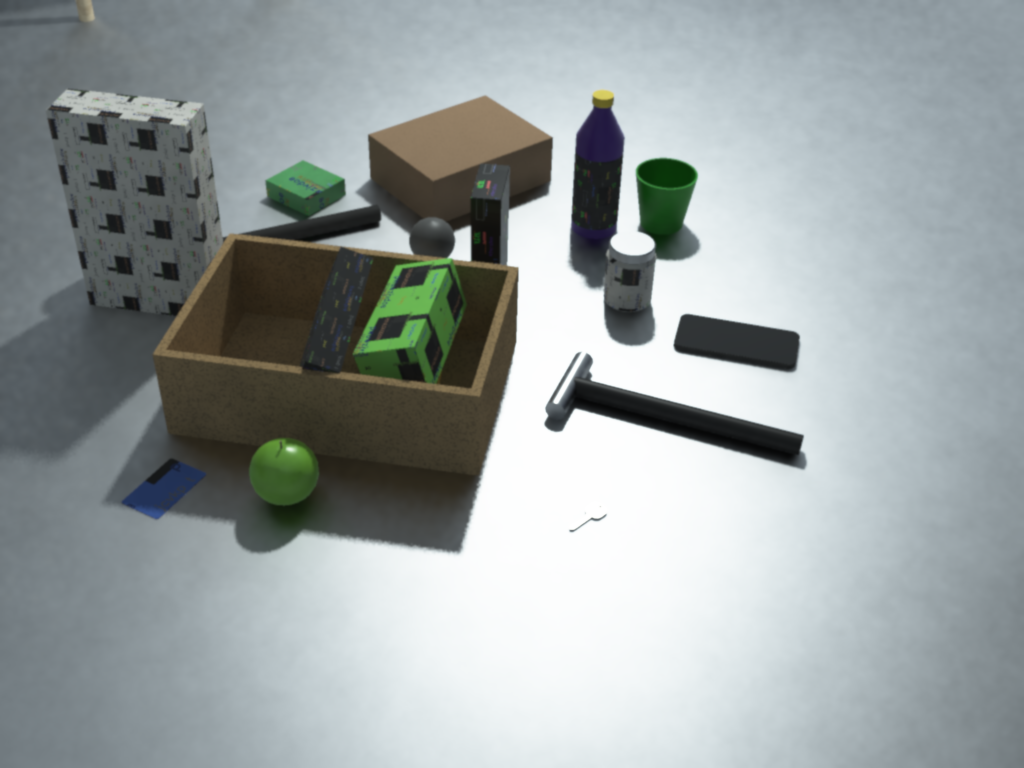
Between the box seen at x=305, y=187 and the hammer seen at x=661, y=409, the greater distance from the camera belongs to the box.
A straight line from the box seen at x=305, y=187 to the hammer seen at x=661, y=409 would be 0.69 metres long.
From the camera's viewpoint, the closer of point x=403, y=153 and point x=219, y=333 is point x=219, y=333.
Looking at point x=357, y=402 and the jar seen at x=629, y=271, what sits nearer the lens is point x=357, y=402.
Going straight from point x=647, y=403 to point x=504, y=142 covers 0.57 metres.
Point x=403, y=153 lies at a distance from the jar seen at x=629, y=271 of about 0.43 metres.
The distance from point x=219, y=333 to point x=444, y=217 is 0.43 metres.
